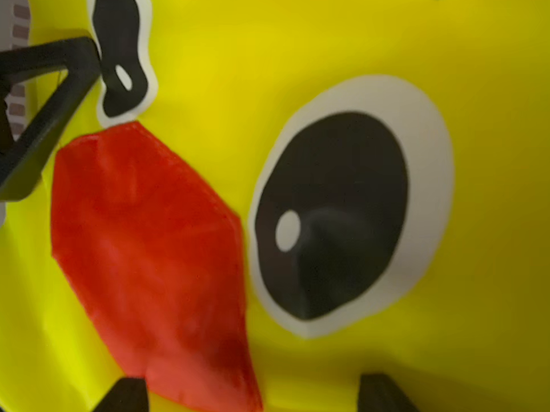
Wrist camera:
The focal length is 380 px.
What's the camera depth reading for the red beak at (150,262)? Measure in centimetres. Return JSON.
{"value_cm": 12.7}
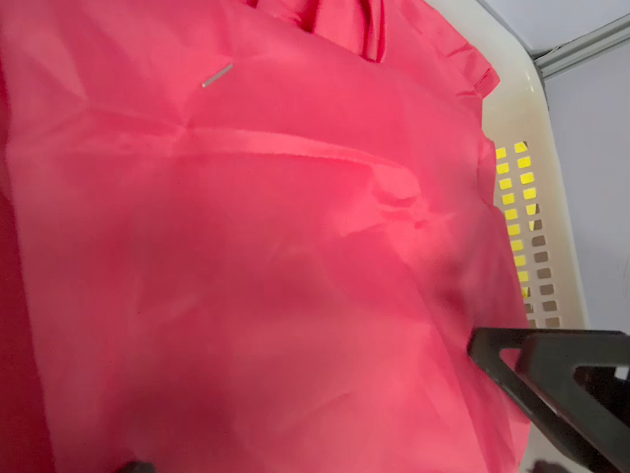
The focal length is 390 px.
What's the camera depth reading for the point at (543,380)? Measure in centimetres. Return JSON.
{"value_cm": 13.5}
